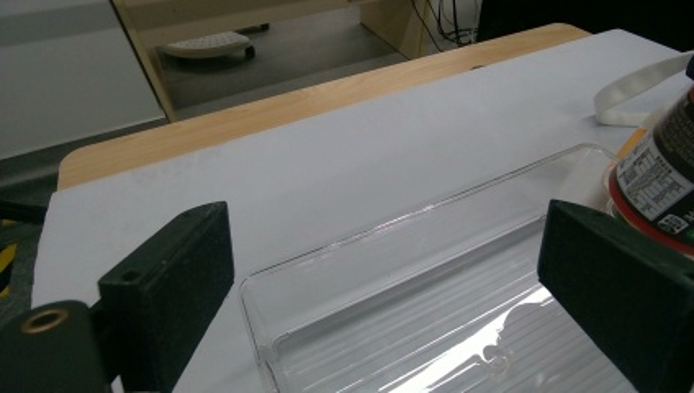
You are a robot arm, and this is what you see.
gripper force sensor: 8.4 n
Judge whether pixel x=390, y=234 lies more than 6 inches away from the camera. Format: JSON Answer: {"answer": true}
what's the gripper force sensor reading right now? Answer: 8.4 n
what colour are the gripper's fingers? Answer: they're a very dark green, close to black.
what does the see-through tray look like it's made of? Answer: clear plastic
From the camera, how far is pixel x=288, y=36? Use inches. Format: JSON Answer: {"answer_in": 76.6}
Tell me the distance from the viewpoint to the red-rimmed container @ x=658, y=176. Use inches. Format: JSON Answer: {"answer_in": 6.4}
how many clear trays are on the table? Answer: there's one clear tray.
